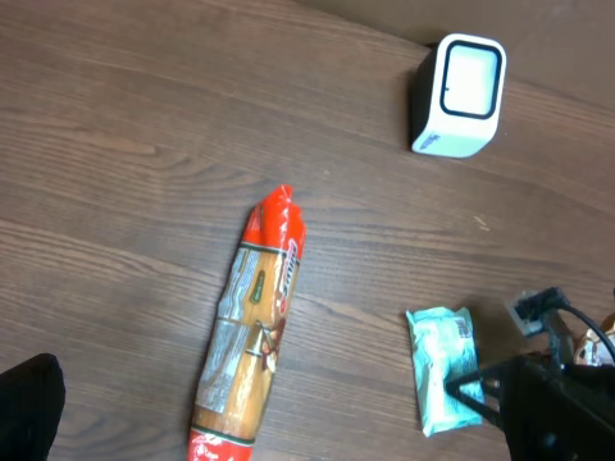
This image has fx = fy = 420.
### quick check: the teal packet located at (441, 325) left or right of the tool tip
Right.

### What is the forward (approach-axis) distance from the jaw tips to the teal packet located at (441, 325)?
That'd be 29.8 cm.

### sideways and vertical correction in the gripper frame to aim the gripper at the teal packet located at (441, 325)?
The gripper should go 18.3 cm to the right and 22.5 cm down.

